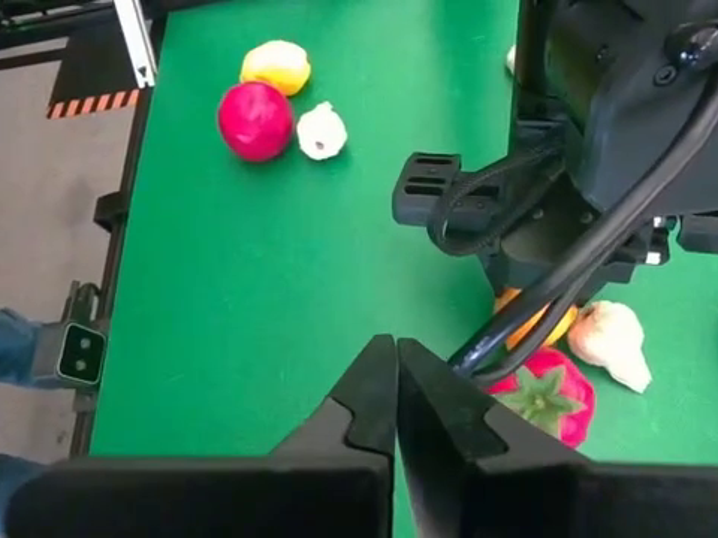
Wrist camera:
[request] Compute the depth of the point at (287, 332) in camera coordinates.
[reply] 15.3 inches
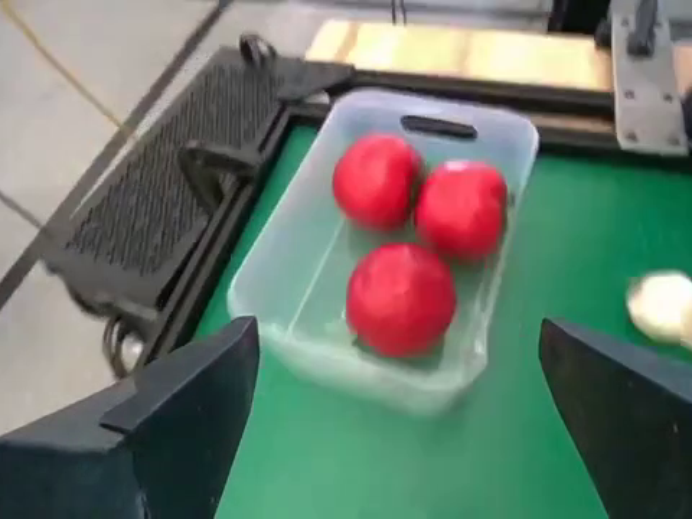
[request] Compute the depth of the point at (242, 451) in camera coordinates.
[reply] 11.1 inches
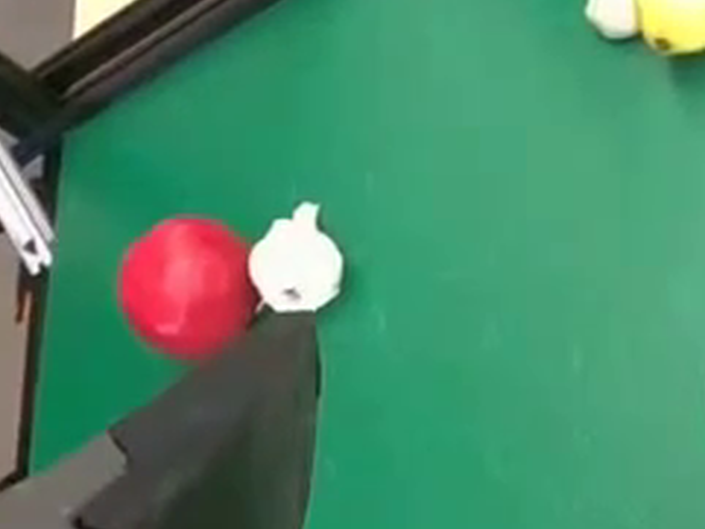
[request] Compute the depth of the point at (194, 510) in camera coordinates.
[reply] 2.6 inches
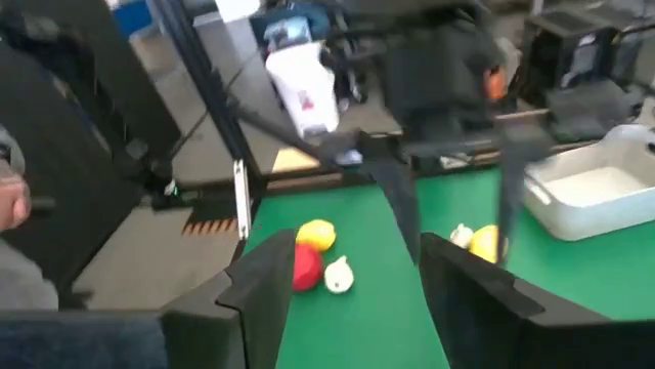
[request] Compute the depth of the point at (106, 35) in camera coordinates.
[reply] 101.4 inches
